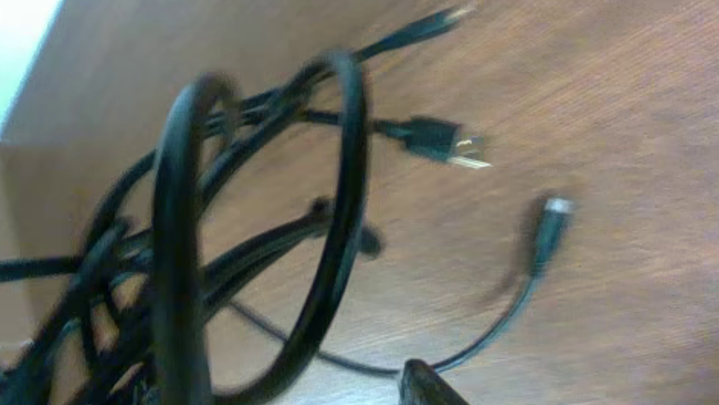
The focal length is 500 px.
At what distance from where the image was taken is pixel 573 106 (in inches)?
10.95

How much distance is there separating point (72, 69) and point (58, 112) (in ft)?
0.273

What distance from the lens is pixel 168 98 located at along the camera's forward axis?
522mm

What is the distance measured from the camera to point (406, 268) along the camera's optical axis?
1.151ft

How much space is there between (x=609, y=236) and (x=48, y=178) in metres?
0.803

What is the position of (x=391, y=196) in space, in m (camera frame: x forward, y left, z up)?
(0.354, -0.022, 0.004)

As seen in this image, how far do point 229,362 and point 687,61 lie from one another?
0.436 m

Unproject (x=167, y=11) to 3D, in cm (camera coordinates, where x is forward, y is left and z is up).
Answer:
(51.2, 20.7, 20.6)

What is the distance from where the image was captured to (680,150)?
25.2 centimetres

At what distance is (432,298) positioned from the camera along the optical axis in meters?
0.340

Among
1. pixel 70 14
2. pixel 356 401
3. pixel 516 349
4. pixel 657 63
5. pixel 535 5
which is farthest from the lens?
pixel 70 14

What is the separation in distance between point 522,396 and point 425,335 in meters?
0.070

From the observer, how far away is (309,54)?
0.391m

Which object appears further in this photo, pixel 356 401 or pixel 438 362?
pixel 356 401

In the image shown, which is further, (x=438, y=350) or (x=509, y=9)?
(x=438, y=350)

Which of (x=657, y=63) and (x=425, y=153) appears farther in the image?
(x=425, y=153)

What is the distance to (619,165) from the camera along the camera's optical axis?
0.268m

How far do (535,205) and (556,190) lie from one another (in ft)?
0.048

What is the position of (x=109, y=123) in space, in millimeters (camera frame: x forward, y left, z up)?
(611, 325, 103)

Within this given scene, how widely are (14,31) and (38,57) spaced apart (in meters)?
0.055

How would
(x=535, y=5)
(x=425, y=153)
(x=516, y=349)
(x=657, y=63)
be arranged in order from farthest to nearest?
(x=425, y=153), (x=516, y=349), (x=535, y=5), (x=657, y=63)

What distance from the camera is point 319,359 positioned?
0.409m

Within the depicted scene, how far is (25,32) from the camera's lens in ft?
2.339
